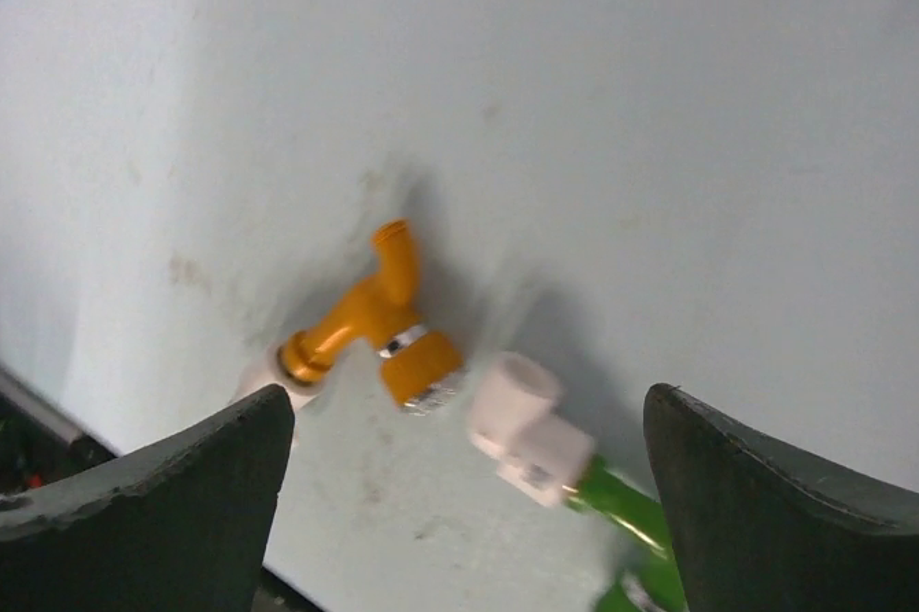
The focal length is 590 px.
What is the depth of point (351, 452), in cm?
33.9
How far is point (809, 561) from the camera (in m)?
0.07
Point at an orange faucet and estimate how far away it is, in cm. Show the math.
Location: (372, 316)
Endpoints: (341, 299), (451, 392)
Size in pixels = sqrt((451 - 341)^2 + (392 - 299)^2) = 144 px
Physical size: about 6.9 cm
Distance from the camera = focal length * physical size / size in pixels = 590 * 6.9 / 144 = 28.3 cm
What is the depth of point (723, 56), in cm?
22.2
